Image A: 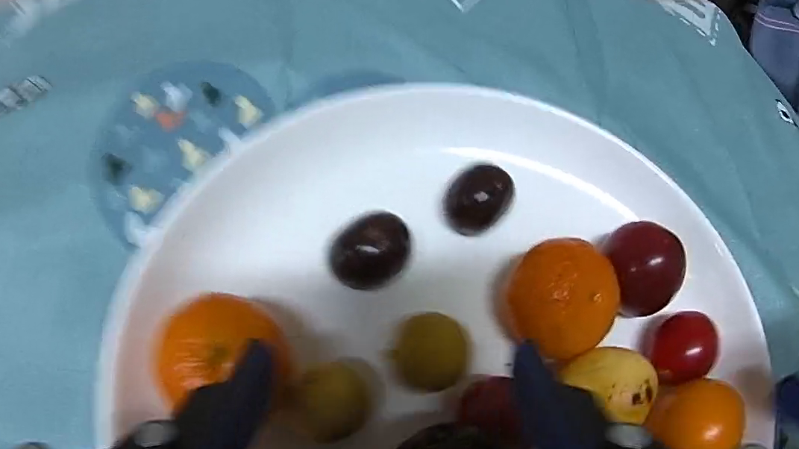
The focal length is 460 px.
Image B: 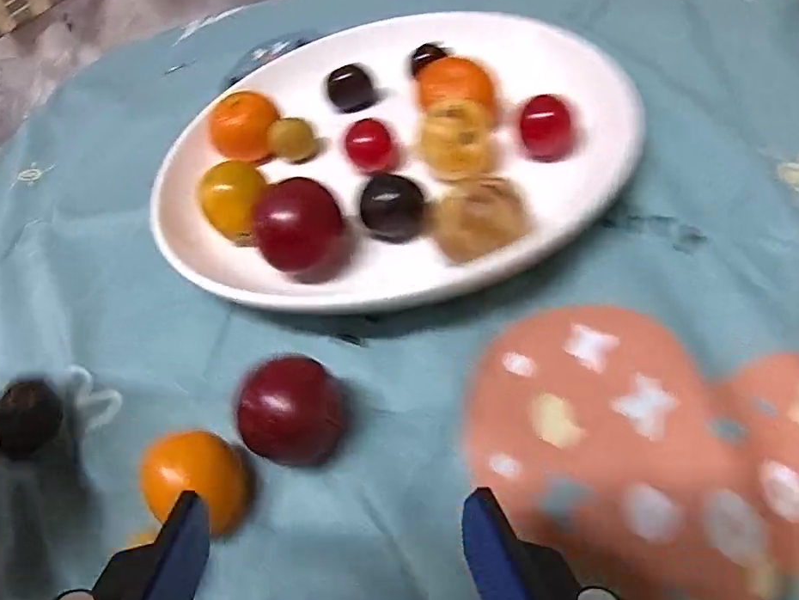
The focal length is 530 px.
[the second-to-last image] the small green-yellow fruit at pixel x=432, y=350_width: 1.0in.
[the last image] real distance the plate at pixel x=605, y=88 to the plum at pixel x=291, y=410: 8.5in.
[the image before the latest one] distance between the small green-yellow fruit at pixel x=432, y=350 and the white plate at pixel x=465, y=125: 4.1in.
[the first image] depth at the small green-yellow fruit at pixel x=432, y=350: 5.8in.
